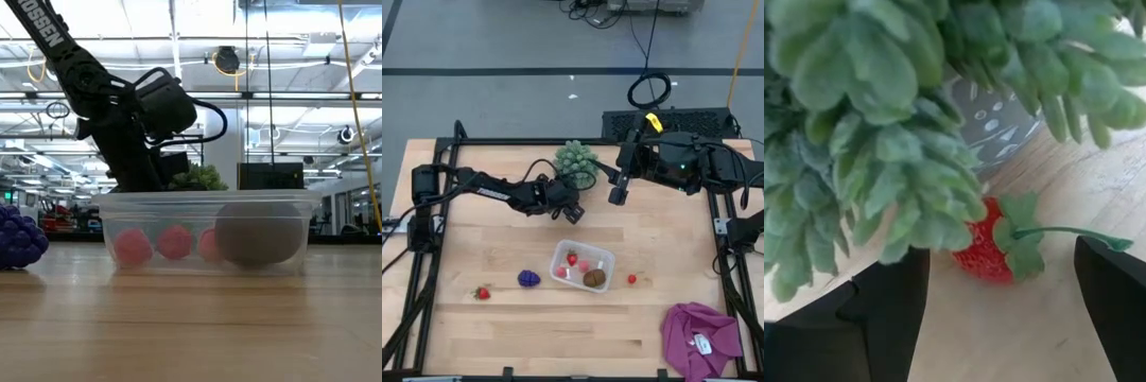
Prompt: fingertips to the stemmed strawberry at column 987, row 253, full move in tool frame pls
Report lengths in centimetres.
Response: Left by 0.6 centimetres; up by 0.1 centimetres; back by 0.1 centimetres.

